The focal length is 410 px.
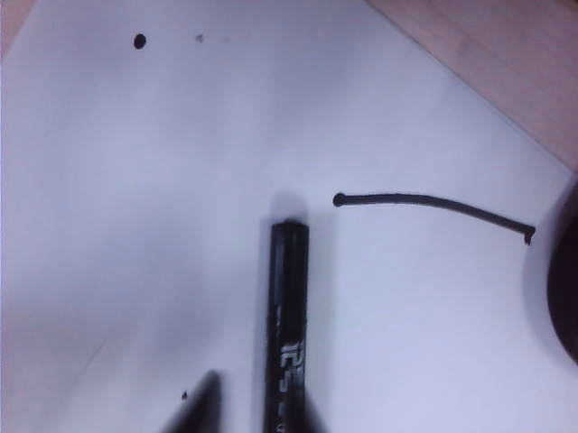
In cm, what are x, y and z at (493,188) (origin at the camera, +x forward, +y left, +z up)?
(15.9, -7.7, 1.1)

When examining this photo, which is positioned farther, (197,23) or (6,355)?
(6,355)

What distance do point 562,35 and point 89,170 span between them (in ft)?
0.604

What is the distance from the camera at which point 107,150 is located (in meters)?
0.162

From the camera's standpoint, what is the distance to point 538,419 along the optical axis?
0.178 m

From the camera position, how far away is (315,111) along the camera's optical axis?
0.156m

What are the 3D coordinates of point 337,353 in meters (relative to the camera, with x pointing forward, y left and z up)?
(0.175, -0.018, -0.059)

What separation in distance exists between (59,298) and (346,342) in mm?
123

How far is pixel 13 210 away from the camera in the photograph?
16.8 cm

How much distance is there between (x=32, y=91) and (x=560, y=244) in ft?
0.700

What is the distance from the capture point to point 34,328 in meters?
0.178

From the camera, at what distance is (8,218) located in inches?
6.65

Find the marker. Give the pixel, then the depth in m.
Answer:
[287,325], 0.157 m

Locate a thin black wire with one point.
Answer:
[435,202]

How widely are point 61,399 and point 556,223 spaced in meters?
0.223

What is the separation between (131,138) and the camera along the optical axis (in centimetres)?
16.1

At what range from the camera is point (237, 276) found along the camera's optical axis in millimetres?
170

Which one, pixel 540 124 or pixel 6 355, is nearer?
pixel 540 124
